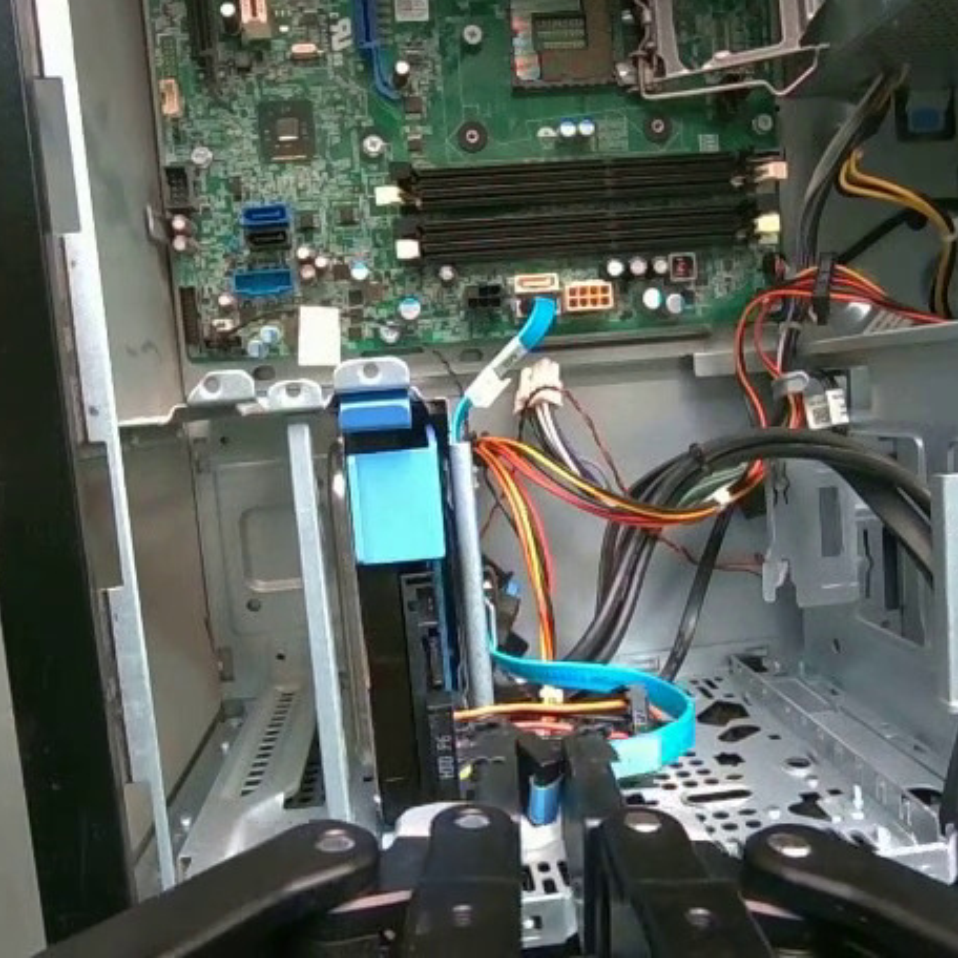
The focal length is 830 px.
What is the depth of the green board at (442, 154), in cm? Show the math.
Actual size ≈ 20.1 cm
Edge pixels: (164, 154), (667, 154)
Apparent size = 667 − 164 = 503 px
Distance from the camera = focal length × actual size ÷ apparent size = 830 × 20.1 ÷ 503 = 33.2 cm
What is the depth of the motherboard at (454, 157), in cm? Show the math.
Actual size ≈ 24.1 cm
Edge pixels: (162, 157), (767, 157)
Apparent size = 767 − 162 = 605 px
Distance from the camera = focal length × actual size ÷ apparent size = 830 × 24.1 ÷ 605 = 33.1 cm
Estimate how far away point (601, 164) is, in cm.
33.4
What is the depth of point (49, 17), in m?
0.174
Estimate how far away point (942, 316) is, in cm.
34.0
